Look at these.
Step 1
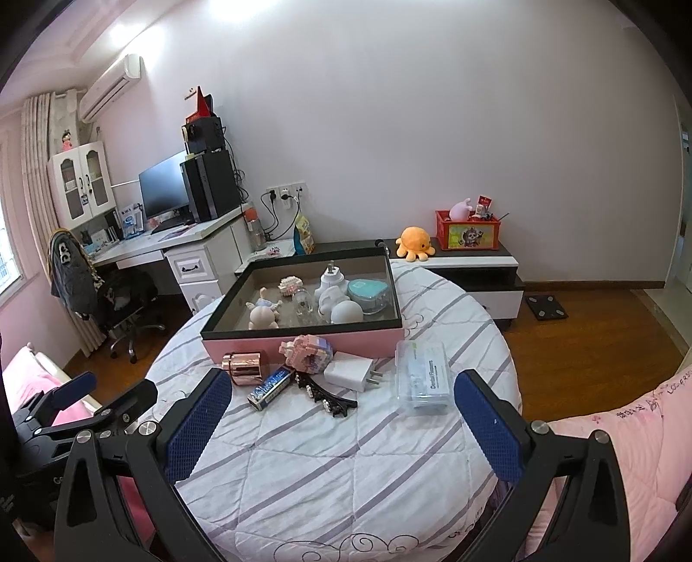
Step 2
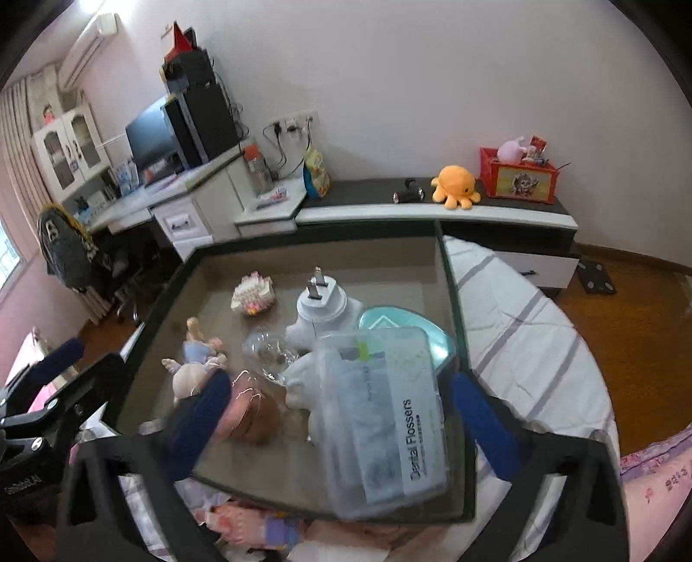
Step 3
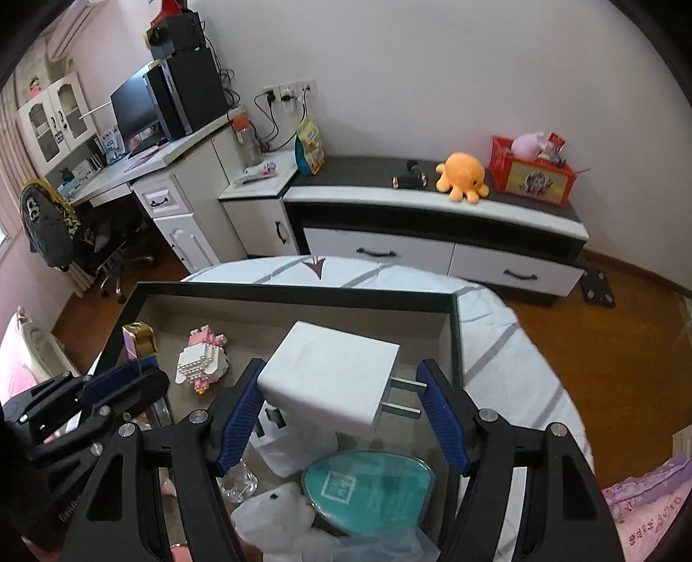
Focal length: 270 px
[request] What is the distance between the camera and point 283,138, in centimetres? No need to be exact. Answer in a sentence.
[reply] The distance between the lens and point 283,138 is 108 centimetres.
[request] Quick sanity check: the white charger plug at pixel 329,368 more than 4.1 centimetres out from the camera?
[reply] Yes
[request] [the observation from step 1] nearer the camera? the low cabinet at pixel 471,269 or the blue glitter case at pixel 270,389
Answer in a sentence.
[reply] Comparing the low cabinet at pixel 471,269 and the blue glitter case at pixel 270,389, the smaller distance from the camera belongs to the blue glitter case.
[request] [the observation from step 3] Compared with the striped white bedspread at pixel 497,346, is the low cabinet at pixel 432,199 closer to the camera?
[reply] No
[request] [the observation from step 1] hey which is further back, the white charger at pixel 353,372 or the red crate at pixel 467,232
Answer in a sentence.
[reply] Comparing the white charger at pixel 353,372 with the red crate at pixel 467,232, the object at greater depth is the red crate.
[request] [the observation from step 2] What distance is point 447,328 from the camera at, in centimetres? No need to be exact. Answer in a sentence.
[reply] The picture puts point 447,328 at a depth of 18 centimetres.
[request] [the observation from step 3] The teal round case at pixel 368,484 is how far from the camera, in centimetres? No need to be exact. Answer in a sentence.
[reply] Looking through the camera, the teal round case at pixel 368,484 is about 11 centimetres away.
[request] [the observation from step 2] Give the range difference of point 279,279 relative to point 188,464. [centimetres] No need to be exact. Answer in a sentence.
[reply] Relative to point 188,464, point 279,279 is further back by 23 centimetres.
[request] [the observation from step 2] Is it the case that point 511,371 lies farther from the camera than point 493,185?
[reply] No
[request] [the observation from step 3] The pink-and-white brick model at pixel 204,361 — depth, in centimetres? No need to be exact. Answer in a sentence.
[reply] The pink-and-white brick model at pixel 204,361 appears at a camera distance of 18 centimetres.
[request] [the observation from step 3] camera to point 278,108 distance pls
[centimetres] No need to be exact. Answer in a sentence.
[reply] Relative to the camera, point 278,108 sits at a depth of 95 centimetres.
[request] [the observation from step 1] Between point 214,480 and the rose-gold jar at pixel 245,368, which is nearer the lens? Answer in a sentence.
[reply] Between the rose-gold jar at pixel 245,368 and point 214,480, the one more in the foreground is point 214,480.
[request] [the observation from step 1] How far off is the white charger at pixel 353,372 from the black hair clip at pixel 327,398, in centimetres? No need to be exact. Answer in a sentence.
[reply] A straight line from the black hair clip at pixel 327,398 to the white charger at pixel 353,372 would be 4 centimetres long.
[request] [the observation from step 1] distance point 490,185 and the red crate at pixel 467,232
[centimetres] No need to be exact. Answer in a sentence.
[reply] The vector from point 490,185 to the red crate at pixel 467,232 has a length of 38 centimetres.
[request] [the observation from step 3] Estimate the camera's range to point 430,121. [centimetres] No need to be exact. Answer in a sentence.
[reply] From where the picture was taken, point 430,121 is about 87 centimetres away.
